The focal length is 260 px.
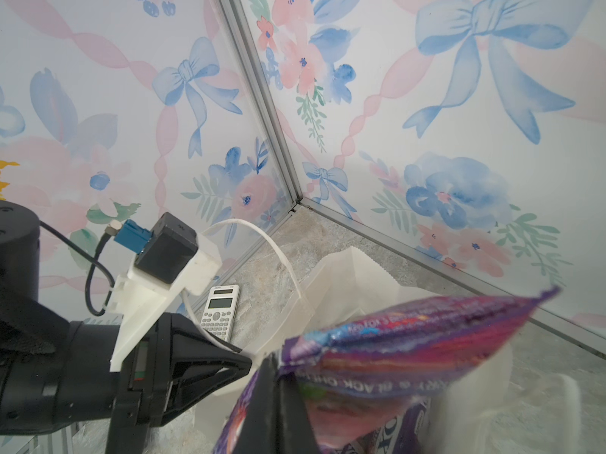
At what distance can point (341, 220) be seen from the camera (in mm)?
661

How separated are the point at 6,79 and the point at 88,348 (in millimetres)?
381

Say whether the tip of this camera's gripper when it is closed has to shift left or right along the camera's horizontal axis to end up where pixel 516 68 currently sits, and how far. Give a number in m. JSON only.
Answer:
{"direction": "right", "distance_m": 0.229}

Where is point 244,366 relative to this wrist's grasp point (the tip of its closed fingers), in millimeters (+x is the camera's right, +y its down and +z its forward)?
(-42, 65, 127)

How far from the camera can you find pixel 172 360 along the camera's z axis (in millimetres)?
169

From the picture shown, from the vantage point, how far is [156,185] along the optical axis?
1.591 ft

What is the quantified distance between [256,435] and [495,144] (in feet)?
1.330

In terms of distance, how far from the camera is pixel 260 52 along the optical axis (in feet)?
1.679

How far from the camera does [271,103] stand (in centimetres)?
58.2

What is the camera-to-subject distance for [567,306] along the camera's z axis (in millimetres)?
419

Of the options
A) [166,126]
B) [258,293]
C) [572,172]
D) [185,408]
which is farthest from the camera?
[258,293]

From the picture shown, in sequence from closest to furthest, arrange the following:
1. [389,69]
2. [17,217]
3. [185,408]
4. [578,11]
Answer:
1. [17,217]
2. [185,408]
3. [578,11]
4. [389,69]

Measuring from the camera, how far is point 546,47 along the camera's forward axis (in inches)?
10.46

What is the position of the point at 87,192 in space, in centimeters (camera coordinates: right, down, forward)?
(-37.1, -5.7, 40.2)

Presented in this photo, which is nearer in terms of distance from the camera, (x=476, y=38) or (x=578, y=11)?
(x=578, y=11)

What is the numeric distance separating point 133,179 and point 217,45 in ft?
0.960

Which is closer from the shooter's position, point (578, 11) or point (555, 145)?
point (578, 11)

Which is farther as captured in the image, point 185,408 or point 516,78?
point 516,78

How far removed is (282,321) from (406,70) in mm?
343

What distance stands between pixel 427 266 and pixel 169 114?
22.62 inches

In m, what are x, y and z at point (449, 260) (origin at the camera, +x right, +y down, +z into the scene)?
(0.279, 0.061, 0.525)

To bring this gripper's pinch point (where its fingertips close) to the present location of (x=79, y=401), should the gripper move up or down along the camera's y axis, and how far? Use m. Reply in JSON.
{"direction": "down", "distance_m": 0.051}

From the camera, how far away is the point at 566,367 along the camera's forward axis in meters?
0.386

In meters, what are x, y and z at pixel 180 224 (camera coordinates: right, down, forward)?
(-0.083, -0.001, 0.165)

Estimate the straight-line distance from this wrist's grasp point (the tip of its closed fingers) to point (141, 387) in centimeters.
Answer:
10.7

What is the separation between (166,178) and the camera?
495 millimetres

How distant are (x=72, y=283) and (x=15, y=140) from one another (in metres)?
0.245
